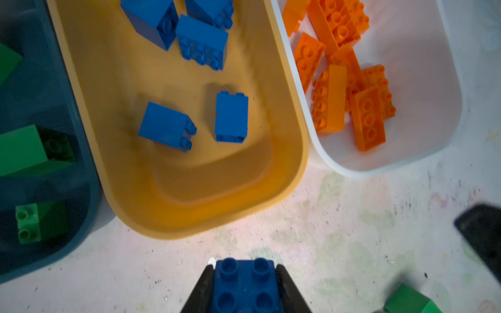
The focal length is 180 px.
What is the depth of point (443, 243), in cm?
24.1
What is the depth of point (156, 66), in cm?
19.1
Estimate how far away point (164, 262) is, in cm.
19.2
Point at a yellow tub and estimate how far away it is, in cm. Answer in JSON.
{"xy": [300, 162], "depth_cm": 14.4}
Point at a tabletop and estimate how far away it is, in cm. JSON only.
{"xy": [338, 238], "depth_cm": 22.0}
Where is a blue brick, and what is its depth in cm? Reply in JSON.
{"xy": [244, 293], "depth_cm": 7.8}
